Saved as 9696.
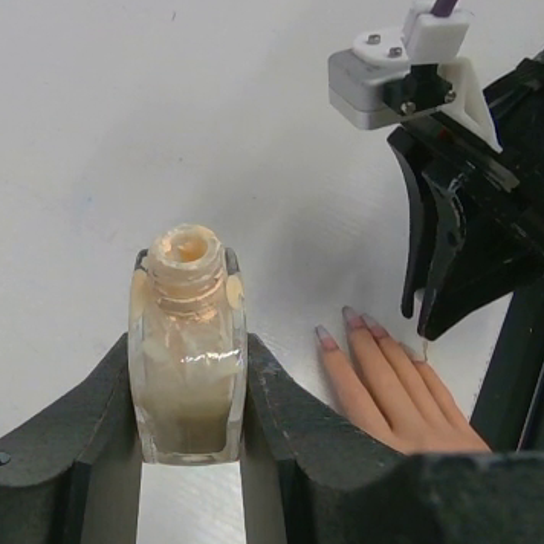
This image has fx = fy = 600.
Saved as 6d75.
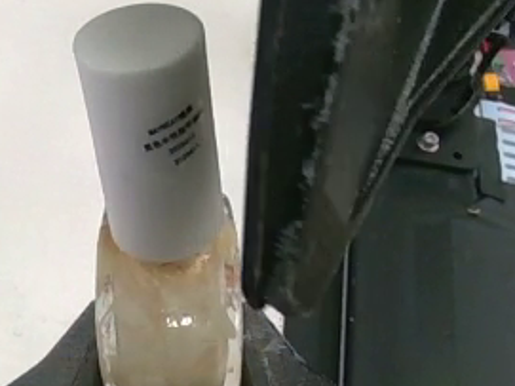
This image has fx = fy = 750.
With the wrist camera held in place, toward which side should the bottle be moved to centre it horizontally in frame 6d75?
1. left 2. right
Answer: 2. right
